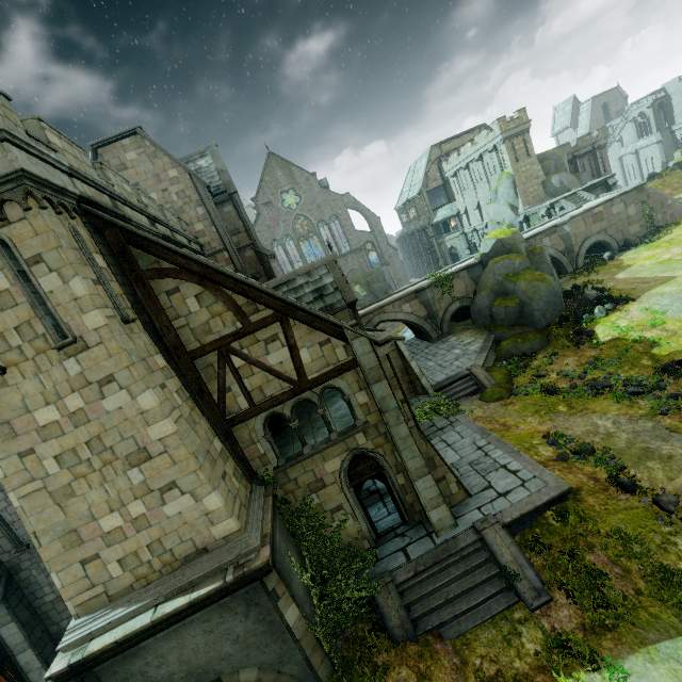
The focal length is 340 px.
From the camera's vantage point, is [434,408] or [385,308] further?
[385,308]

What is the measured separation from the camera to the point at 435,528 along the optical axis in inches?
451

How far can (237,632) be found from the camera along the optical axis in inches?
333

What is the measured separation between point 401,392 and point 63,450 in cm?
917

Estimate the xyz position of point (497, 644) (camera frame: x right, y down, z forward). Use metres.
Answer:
(4.14, 8.04, 9.04)

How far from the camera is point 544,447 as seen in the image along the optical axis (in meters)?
14.4

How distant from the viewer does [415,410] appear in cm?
1950

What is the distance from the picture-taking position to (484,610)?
9812mm

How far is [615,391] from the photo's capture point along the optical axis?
15984mm

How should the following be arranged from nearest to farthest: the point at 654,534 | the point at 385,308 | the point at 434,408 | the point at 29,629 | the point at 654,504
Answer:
the point at 654,534
the point at 654,504
the point at 29,629
the point at 434,408
the point at 385,308

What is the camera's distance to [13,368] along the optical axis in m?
7.51

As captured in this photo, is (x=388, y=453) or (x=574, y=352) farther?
(x=574, y=352)

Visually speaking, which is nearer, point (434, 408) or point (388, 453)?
point (388, 453)

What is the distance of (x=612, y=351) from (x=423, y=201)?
45591 millimetres

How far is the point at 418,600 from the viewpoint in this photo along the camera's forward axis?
10.3 meters

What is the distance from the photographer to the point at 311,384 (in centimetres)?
1089

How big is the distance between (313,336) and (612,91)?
96170mm

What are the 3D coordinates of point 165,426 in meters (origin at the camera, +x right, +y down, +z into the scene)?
(-4.15, 2.03, 8.08)

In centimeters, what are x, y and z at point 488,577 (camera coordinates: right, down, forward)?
(442, 707, 1022)

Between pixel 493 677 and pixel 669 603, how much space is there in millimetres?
4632

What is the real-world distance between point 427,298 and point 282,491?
22.0 meters

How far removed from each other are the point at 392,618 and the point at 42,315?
12.2m

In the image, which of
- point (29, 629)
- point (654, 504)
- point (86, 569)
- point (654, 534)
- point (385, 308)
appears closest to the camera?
point (86, 569)
